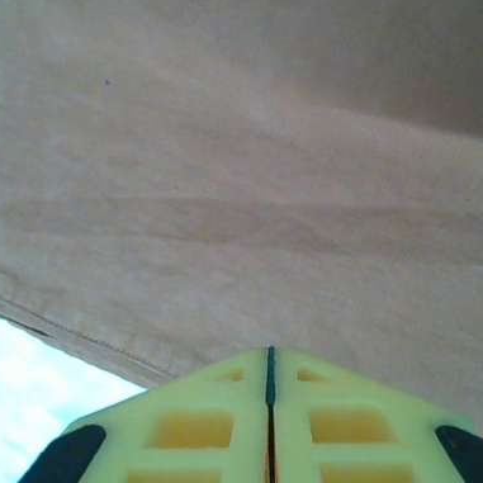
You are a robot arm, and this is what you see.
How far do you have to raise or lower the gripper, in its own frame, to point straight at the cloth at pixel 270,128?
2.1 centimetres up
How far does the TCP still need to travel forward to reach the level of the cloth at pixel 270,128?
approximately 7.6 centimetres
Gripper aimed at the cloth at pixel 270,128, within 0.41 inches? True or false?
false
